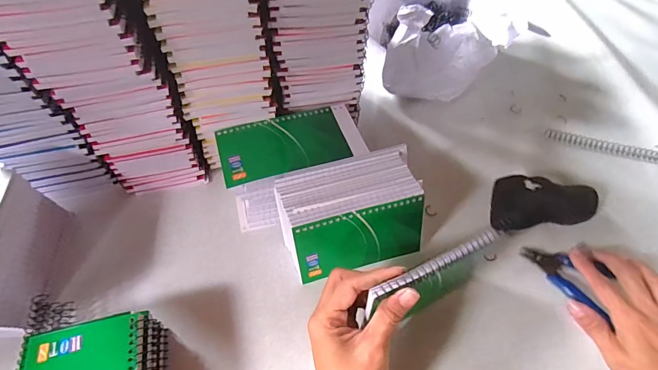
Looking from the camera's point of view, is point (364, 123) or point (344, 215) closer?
point (344, 215)

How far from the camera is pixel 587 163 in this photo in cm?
48.0

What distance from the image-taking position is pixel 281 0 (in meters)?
0.33

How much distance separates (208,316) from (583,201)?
41.0 cm

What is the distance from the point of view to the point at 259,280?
0.40 m

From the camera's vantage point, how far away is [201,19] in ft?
1.04

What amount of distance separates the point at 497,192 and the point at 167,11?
0.37 m

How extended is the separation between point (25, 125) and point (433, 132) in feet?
1.48

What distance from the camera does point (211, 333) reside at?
0.36 meters

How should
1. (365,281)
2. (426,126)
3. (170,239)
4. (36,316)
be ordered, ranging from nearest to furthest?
(365,281)
(36,316)
(170,239)
(426,126)

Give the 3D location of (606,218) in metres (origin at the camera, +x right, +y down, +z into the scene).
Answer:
(0.319, 0.038, 0.442)

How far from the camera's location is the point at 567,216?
412mm

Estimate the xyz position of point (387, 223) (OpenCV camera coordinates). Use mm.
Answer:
(57, 37, 372)

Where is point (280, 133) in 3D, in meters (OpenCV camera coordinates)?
(-0.052, -0.055, 0.407)

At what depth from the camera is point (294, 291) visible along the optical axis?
38.5cm

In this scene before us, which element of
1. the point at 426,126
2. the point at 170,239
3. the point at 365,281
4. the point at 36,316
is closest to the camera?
the point at 365,281

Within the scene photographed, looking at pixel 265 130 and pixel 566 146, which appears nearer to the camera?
pixel 265 130

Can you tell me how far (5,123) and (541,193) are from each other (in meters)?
0.53

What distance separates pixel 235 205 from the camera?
1.456 feet

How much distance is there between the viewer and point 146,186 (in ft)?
1.47

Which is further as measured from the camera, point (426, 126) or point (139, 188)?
point (426, 126)

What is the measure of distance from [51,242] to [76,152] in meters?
0.10

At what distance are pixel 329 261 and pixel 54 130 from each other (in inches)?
11.53
